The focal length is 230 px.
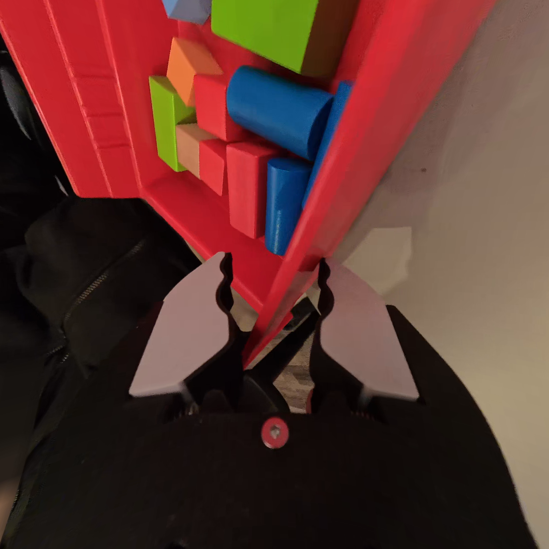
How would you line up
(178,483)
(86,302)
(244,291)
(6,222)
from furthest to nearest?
(6,222) > (86,302) > (244,291) > (178,483)

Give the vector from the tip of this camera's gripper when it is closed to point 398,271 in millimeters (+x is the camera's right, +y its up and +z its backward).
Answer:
(79, -8, -3)

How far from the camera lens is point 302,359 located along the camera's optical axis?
66.29 inches

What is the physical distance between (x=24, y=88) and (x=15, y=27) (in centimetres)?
30.2

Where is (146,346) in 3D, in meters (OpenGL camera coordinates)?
(-0.040, -0.022, -0.072)

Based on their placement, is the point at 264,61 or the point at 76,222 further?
the point at 76,222

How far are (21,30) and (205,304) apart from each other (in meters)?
0.188

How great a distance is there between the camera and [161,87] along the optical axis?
16.0cm

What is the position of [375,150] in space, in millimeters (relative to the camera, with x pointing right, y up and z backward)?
(31, 38, -72)

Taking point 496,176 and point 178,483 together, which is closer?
point 178,483

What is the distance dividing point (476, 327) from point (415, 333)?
0.280 feet

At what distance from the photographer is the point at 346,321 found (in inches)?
3.26

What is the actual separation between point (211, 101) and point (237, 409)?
0.968 feet

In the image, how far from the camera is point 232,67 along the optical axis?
0.471ft

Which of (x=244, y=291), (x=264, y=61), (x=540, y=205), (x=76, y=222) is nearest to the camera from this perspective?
(x=540, y=205)

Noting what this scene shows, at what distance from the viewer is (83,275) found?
292mm

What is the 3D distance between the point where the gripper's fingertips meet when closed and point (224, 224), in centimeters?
8.7

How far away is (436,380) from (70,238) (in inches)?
15.80

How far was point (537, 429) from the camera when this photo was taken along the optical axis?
0.443ft

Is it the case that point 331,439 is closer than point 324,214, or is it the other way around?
point 331,439

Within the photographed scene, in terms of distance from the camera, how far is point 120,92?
0.168 metres

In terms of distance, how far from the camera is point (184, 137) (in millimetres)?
168

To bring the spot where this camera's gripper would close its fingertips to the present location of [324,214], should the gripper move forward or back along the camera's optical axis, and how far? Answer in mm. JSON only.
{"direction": "back", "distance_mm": 71}

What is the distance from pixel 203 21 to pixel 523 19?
0.156 m

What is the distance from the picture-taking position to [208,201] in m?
0.222

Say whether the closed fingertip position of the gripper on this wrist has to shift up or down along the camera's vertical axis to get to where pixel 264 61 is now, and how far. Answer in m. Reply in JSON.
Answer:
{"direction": "up", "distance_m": 0.109}

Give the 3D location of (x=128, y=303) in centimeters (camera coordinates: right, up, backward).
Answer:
(-18.6, -3.7, -29.4)
